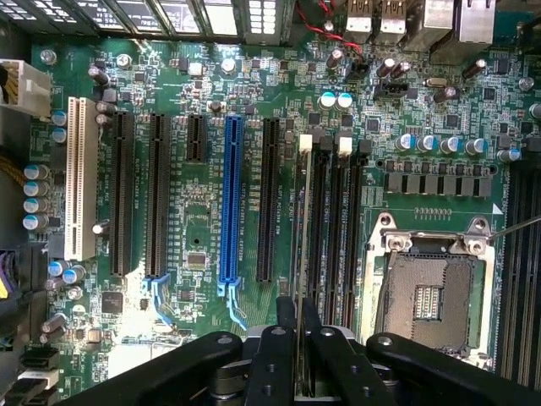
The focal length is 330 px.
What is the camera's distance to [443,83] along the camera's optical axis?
185 millimetres

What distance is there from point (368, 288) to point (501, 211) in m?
0.090

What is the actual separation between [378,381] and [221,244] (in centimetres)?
11.7

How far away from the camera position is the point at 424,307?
19.3cm

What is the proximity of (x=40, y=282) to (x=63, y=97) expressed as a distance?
103 millimetres

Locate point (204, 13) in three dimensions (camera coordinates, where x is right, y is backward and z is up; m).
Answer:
(-0.031, -0.158, 0.092)

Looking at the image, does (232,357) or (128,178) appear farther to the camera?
(128,178)

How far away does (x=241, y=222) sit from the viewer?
0.623ft

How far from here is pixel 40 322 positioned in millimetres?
184

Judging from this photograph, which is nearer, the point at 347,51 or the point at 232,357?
the point at 232,357

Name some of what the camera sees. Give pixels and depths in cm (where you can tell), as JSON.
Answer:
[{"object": "green motherboard", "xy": [203, 279], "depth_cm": 19.1}, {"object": "ram", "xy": [301, 255]}, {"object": "empty processor socket", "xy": [431, 291], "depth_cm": 19.2}]

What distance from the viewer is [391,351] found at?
9.7 centimetres

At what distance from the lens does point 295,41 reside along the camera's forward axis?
0.186 meters

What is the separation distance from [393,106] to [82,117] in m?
0.169

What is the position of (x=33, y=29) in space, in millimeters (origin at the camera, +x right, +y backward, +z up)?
(-128, -178, 96)

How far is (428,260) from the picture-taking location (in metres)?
0.190

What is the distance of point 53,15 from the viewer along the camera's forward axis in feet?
0.538
